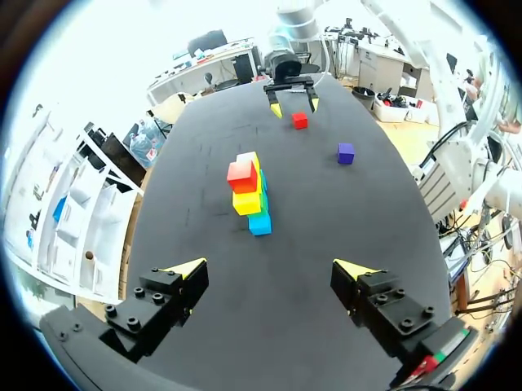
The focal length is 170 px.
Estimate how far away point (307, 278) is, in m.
0.235
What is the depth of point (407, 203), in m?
0.255
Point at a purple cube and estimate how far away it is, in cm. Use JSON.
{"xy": [345, 151], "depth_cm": 30.5}
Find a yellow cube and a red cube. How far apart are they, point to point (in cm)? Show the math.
Yellow cube: pixel (247, 203), depth ≈ 21.5 cm
Red cube: pixel (241, 178), depth ≈ 19.9 cm
Gap across the image ≈ 2.9 cm
Depth gap = 21.5 - 19.9 = 1.6 cm
Straight-line distance = √(gap across the image² + depth gap²) = √(2.9² + 1.6²) = 3.3 cm
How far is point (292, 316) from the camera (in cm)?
20.8
